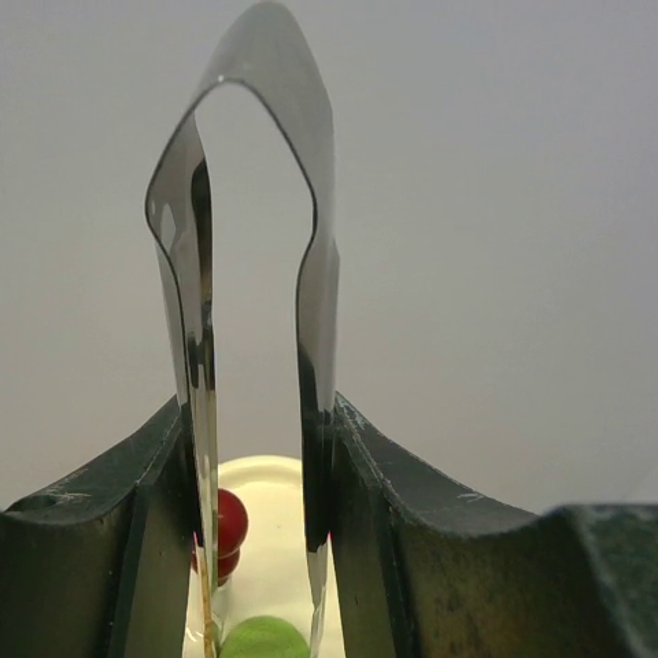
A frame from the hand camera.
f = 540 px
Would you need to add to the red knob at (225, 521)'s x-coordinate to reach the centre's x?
yes
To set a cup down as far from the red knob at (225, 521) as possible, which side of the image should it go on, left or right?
right
